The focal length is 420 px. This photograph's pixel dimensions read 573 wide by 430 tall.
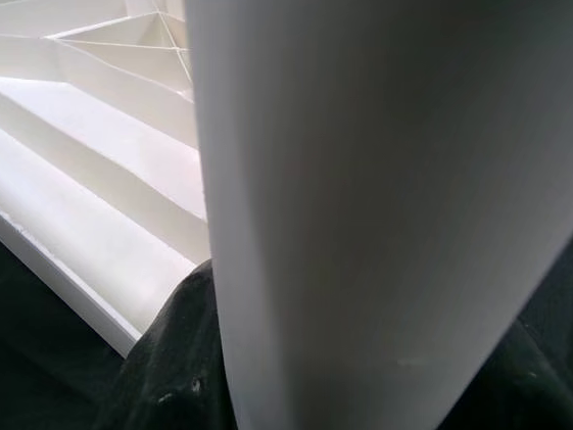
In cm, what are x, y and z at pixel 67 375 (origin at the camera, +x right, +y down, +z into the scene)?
(-7.4, 5.4, 13.7)

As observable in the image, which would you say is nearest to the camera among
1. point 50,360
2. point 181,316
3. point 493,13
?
point 493,13

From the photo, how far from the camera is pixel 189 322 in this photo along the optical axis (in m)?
0.06

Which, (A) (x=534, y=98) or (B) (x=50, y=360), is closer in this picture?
(A) (x=534, y=98)

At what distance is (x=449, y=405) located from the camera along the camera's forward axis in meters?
0.06

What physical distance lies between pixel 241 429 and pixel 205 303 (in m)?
0.02

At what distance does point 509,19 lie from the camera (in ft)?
0.14

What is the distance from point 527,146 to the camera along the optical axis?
0.05 metres

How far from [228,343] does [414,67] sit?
0.147 ft

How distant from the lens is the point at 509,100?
0.150 feet

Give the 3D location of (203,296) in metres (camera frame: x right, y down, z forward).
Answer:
(-0.013, 0.013, 0.065)

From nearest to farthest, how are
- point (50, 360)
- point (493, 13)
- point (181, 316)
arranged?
1. point (493, 13)
2. point (181, 316)
3. point (50, 360)

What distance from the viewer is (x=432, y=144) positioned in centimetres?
4.8

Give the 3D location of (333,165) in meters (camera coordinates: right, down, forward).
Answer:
(0.006, -0.006, 0.050)

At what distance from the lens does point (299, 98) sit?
48mm

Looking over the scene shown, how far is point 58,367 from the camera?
13.8 centimetres

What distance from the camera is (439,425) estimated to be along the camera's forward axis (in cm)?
6.2

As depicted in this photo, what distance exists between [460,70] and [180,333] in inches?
2.01

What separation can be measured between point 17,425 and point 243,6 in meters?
0.14

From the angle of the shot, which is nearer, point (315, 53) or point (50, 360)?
point (315, 53)

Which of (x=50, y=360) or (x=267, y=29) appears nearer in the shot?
(x=267, y=29)
